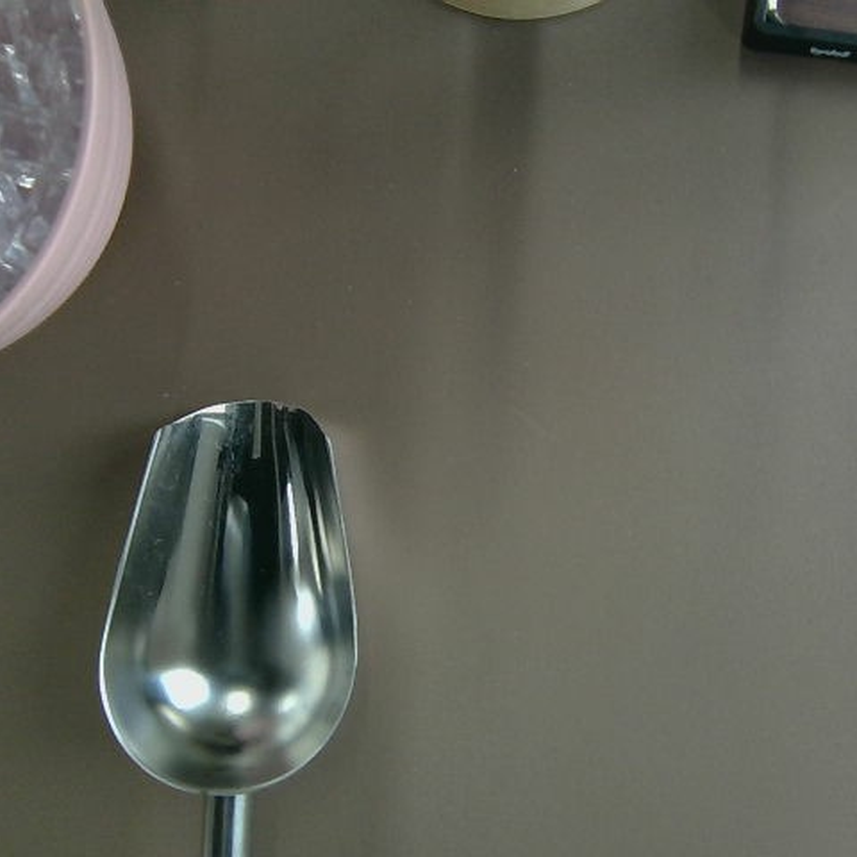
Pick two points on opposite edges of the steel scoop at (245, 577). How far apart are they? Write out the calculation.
True size ~ 14.7 cm
Endpoints: (197, 792), (285, 407)
Apparent size = sqrt((285 - 197)**2 + (792 - 407)**2) = 395 px
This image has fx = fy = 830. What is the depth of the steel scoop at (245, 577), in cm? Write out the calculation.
Distance = focal length * true size / apparent size = 830 * 14.7 / 395 = 30.9 cm
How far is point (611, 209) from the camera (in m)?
0.34
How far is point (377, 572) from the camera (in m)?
0.34
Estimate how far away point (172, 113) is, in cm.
33.5
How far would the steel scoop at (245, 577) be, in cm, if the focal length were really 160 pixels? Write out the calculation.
Distance = focal length * true size / apparent size = 160 * 14.7 / 395 = 6.0 cm
